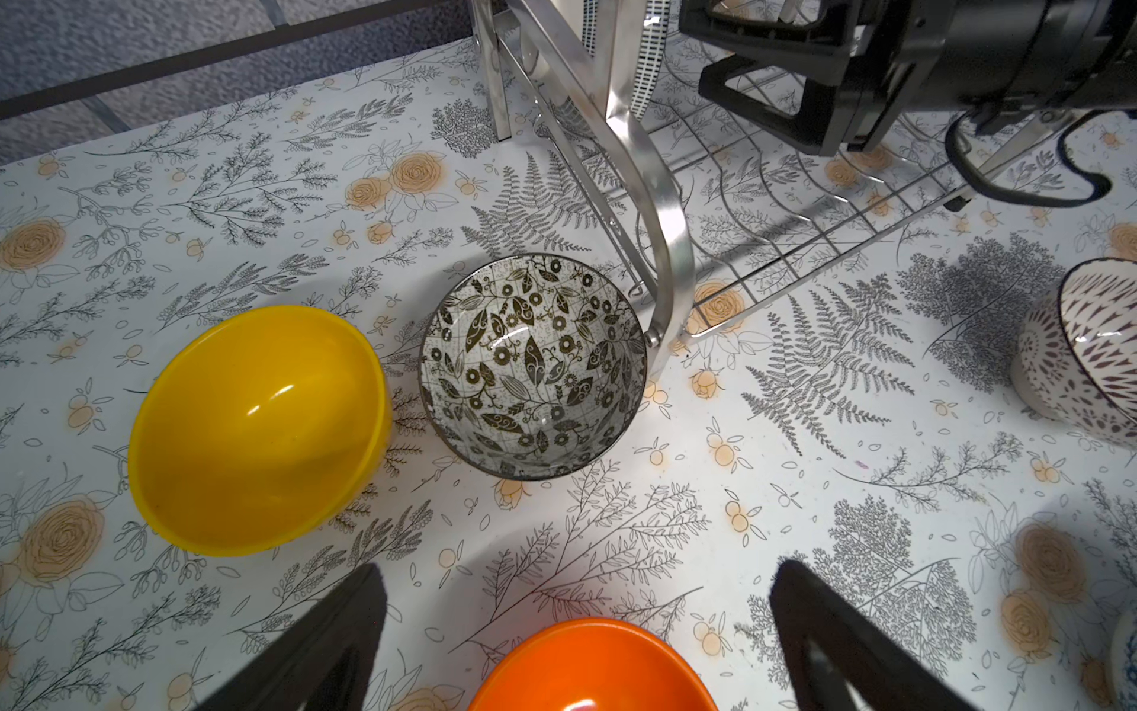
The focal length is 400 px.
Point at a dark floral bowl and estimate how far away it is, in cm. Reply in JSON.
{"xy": [532, 366], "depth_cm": 25.6}
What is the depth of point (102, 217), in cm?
28.9
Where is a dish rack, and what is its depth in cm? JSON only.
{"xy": [671, 246], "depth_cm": 15.1}
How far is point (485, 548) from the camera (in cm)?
22.6
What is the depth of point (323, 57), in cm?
36.1
